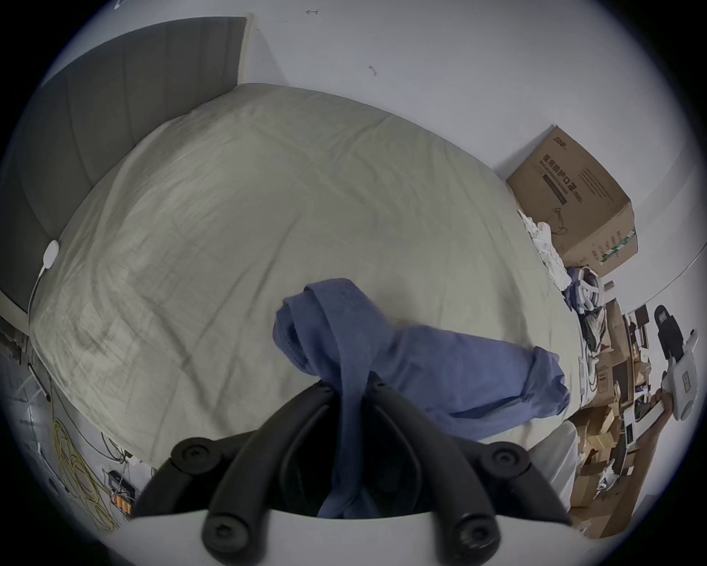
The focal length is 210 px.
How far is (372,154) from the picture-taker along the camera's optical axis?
447 millimetres

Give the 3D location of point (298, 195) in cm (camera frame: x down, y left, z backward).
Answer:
(-14.2, 8.8, -31.1)

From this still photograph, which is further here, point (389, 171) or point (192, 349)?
point (389, 171)

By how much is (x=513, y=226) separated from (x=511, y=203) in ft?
0.845

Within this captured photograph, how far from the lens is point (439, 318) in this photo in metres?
0.290

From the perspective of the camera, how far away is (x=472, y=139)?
783 millimetres

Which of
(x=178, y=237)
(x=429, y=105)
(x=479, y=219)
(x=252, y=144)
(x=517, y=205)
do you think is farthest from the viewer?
(x=517, y=205)

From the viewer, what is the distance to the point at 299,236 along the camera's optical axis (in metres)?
0.276

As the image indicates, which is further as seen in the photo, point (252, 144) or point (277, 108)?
point (277, 108)

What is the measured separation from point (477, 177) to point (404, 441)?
902 millimetres

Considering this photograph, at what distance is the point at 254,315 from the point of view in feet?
0.697

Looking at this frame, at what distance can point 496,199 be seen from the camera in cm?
62.9

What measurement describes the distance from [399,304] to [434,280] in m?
0.087

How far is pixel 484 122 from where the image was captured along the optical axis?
684mm

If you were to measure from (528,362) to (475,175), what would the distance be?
0.700 meters

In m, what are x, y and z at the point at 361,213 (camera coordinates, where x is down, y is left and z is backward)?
(-0.116, -0.012, -0.333)

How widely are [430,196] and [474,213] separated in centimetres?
15.7

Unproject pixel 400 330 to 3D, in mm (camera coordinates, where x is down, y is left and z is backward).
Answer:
(58, -59, -253)

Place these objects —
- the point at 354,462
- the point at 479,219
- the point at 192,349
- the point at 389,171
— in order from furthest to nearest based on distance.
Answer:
the point at 479,219, the point at 389,171, the point at 192,349, the point at 354,462

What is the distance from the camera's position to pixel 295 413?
0.070m

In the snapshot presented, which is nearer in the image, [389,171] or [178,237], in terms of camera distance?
[178,237]

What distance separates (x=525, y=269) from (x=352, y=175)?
53.7 centimetres

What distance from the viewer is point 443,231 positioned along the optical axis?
0.390 m
